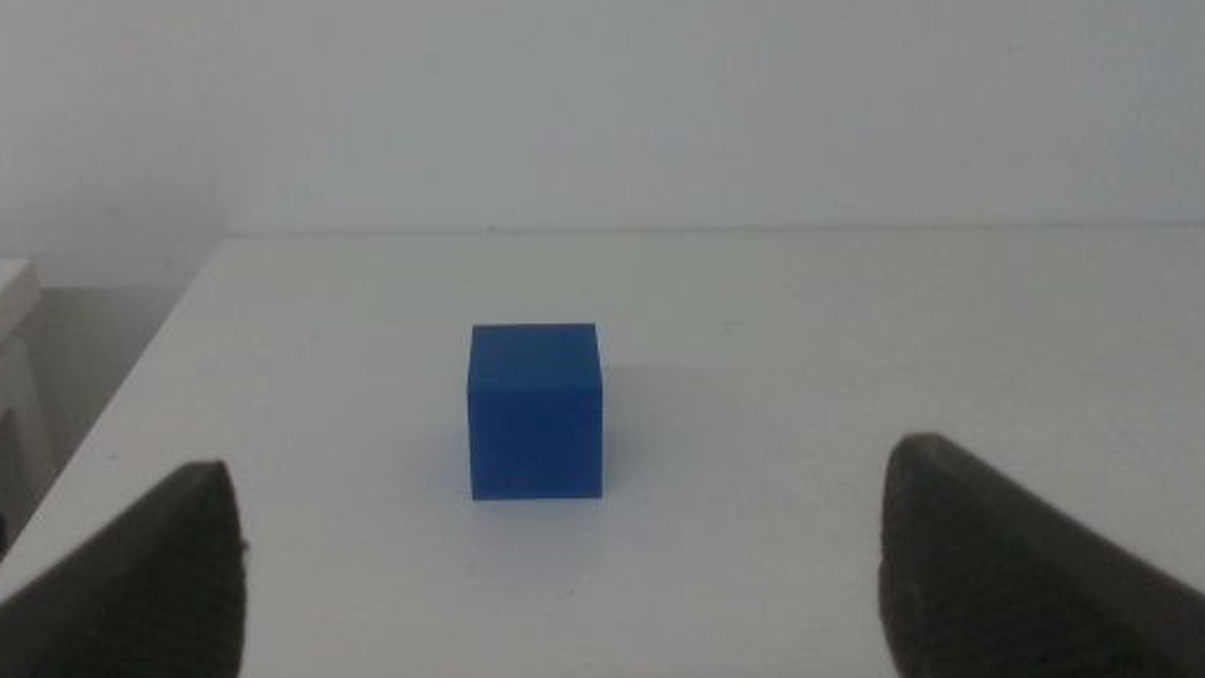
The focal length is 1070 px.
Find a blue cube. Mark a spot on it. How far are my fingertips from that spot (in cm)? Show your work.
Where the fingertips would meet: pixel (571, 530), depth ≈ 11.9 cm
Blue cube: pixel (532, 360), depth ≈ 41.8 cm
Ahead = object depth - fingertip depth = 41.8 - 11.9 = 29.9 cm
Right of the fingertips ≈ -0.5 cm
Down from the fingertips ≈ 1.1 cm
Straight-line distance = sqrt(ahead^2 + right^2 + down^2) = sqrt(29.9^2 + (-0.5)^2 + 1.1^2) = 29.9 cm
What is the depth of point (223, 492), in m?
0.112
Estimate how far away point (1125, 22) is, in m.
0.598
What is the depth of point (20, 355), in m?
0.628
